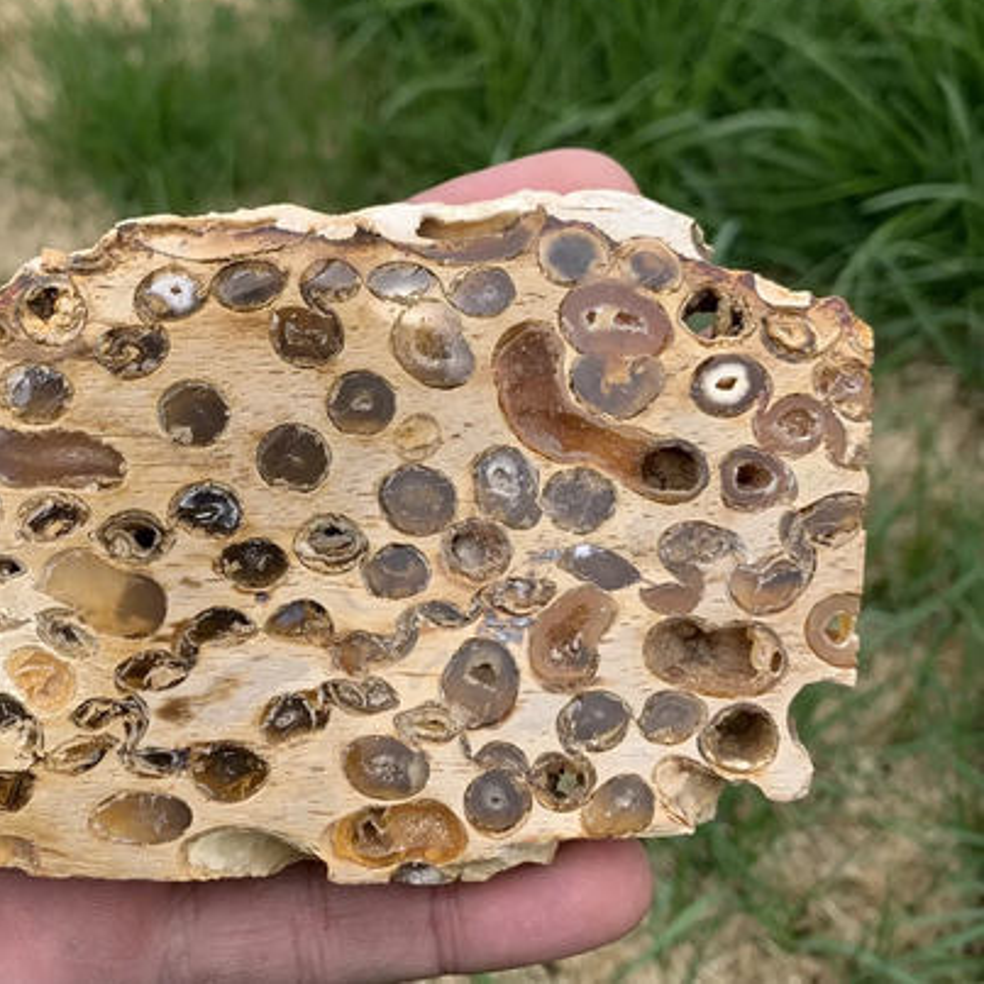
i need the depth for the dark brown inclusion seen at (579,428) Around 0.279 m
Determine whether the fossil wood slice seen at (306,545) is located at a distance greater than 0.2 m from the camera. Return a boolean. True
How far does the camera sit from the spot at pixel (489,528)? Around 0.281 m
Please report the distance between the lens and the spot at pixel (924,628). Around 0.356 m
